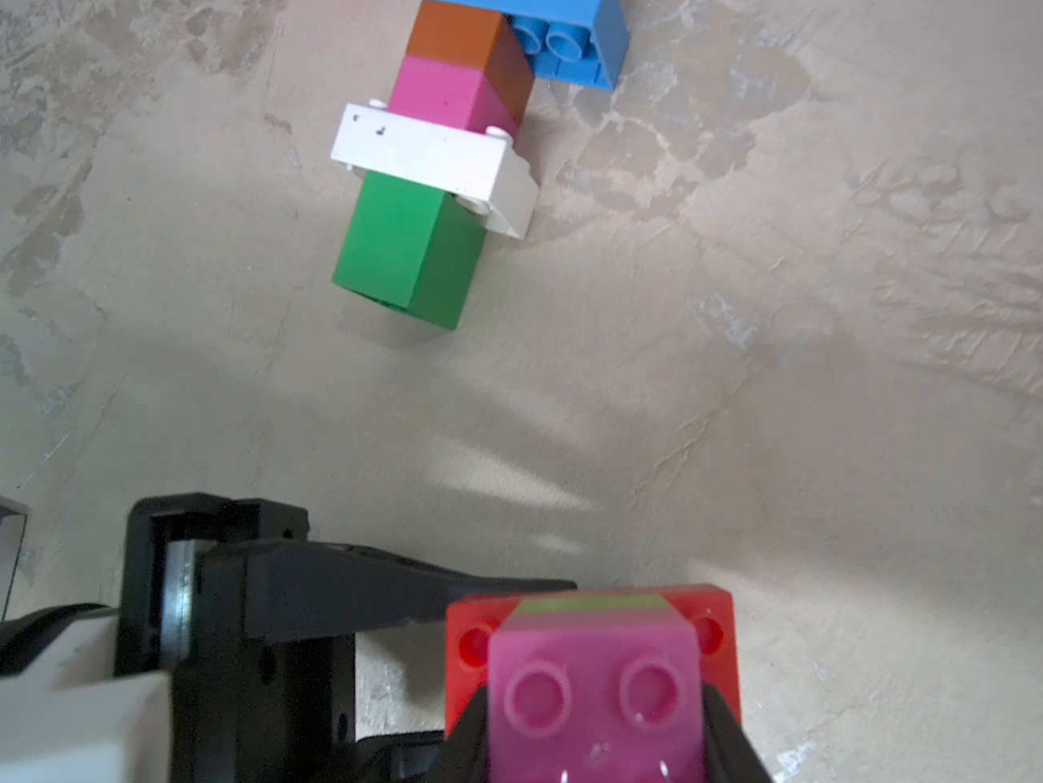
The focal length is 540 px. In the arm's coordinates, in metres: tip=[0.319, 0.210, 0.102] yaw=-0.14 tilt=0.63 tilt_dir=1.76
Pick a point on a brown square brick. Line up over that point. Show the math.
Brown square brick: pixel (456, 35)
Spot straight below the gripper: (602, 725)
Gap right in the image ≈ -0.064 m
Gap up in the image ≈ 0.180 m
Image right, in the arm's axes = (cos(yaw), sin(yaw)) = (cos(-0.14), sin(-0.14)) = (0.990, -0.140)
Image up, in the arm's axes = (-sin(yaw), cos(yaw)) = (0.140, 0.990)
Move = gap right · image right + gap up · image up = -0.064 · (0.990, -0.140) + 0.180 · (0.140, 0.990) = (-0.038, 0.187) m
Target = tip + move = (0.319, 0.210) + (-0.038, 0.187) = (0.281, 0.397) m
Distance to move = √((-0.038)² + 0.187²) = 0.191 m
Lined up before moving (within 0.02 m)? 0.191 ≥ 0.02, so no
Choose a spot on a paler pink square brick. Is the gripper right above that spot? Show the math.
Paler pink square brick: pixel (438, 93)
Spot straight below the gripper: (602, 725)
Gap right in the image ≈ -0.070 m
Gap up in the image ≈ 0.162 m
Image right, in the arm's axes = (cos(yaw), sin(yaw)) = (cos(-0.14), sin(-0.14)) = (0.990, -0.140)
Image up, in the arm's axes = (-sin(yaw), cos(yaw)) = (0.140, 0.990)
Move = gap right · image right + gap up · image up = -0.070 · (0.990, -0.140) + 0.162 · (0.140, 0.990) = (-0.047, 0.170) m
Target = tip + move = (0.319, 0.210) + (-0.047, 0.170) = (0.272, 0.380) m
Distance to move = √((-0.047)² + 0.170²) = 0.176 m
Lined up (within 0.02 m)? 0.176 ≥ 0.02, so no
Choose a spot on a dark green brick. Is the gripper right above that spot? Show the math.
Dark green brick: pixel (405, 251)
Spot straight below the gripper: (602, 725)
Gap right in the image ≈ -0.081 m
Gap up in the image ≈ 0.112 m
Image right, in the arm's axes = (cos(yaw), sin(yaw)) = (cos(-0.14), sin(-0.14)) = (0.990, -0.140)
Image up, in the arm's axes = (-sin(yaw), cos(yaw)) = (0.140, 0.990)
Move = gap right · image right + gap up · image up = -0.081 · (0.990, -0.140) + 0.112 · (0.140, 0.990) = (-0.065, 0.122) m
Target = tip + move = (0.319, 0.210) + (-0.065, 0.122) = (0.254, 0.332) m
Distance to move = √((-0.065)² + 0.122²) = 0.138 m
Lined up (within 0.02 m)? 0.138 ≥ 0.02, so no
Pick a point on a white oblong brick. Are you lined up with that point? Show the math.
White oblong brick: pixel (421, 151)
Spot straight below the gripper: (602, 725)
Gap right in the image ≈ -0.076 m
Gap up in the image ≈ 0.143 m
Image right, in the arm's axes = (cos(yaw), sin(yaw)) = (cos(-0.14), sin(-0.14)) = (0.990, -0.140)
Image up, in the arm's axes = (-sin(yaw), cos(yaw)) = (0.140, 0.990)
Move = gap right · image right + gap up · image up = -0.076 · (0.990, -0.140) + 0.143 · (0.140, 0.990) = (-0.055, 0.152) m
Target = tip + move = (0.319, 0.210) + (-0.055, 0.152) = (0.264, 0.362) m
Distance to move = √((-0.055)² + 0.152²) = 0.162 m
Lined up (within 0.02 m)? 0.162 ≥ 0.02, so no
